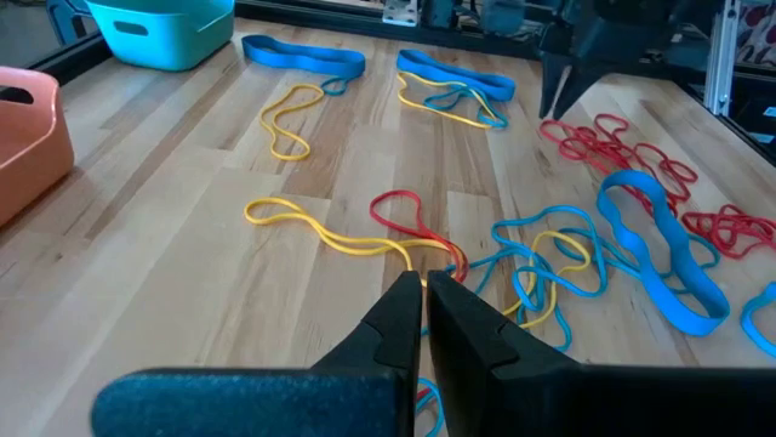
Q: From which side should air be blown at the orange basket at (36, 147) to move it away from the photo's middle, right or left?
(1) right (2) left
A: 1
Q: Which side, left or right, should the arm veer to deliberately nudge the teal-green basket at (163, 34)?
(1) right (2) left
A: 2
